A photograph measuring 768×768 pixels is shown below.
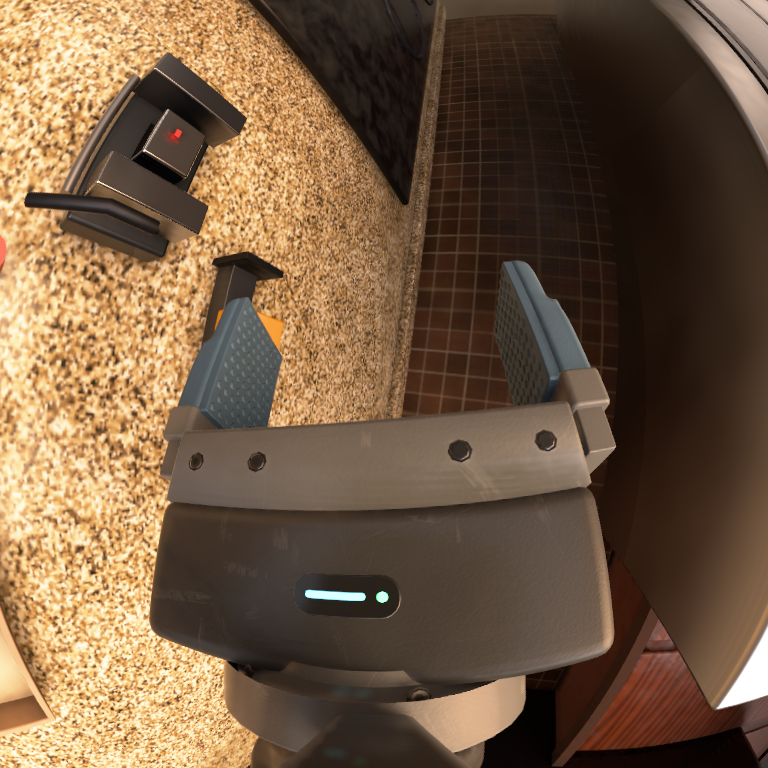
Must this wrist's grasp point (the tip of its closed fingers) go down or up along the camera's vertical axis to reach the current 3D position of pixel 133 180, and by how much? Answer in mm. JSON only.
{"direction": "up", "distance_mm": 112}

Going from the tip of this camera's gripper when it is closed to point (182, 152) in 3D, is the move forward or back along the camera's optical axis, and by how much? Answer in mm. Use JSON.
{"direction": "forward", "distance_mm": 62}

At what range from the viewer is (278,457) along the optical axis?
0.07 m

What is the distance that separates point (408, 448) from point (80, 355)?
288mm

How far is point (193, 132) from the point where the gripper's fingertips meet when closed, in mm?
250

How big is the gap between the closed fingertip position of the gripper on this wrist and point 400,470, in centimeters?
8.0

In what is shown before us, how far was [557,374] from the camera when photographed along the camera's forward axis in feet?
0.25

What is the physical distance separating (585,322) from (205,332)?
2.787 feet

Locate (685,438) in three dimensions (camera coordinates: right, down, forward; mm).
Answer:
(383, 69, 298)

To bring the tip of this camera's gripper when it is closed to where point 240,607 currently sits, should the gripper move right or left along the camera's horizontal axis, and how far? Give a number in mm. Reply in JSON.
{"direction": "left", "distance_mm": 24}

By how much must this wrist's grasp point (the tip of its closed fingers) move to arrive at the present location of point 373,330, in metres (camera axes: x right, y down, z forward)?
(-0.020, -0.087, 0.580)

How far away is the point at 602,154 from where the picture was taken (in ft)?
2.06

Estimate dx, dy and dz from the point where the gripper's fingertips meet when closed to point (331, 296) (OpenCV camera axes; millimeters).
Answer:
(-86, -119, 415)

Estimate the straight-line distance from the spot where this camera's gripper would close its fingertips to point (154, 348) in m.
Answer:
0.26

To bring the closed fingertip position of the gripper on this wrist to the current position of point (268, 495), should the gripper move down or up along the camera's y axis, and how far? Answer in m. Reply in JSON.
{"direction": "down", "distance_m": 0.051}

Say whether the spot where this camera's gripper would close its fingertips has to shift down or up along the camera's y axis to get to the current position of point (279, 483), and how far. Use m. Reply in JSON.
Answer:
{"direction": "down", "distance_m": 0.049}

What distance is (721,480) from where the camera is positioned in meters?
0.20

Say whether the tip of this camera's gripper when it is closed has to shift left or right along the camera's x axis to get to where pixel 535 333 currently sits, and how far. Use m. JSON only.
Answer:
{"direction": "right", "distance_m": 0.045}

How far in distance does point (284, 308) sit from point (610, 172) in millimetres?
853

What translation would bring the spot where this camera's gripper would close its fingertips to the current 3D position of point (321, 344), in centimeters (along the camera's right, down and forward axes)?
(-9.9, -3.6, 40.6)
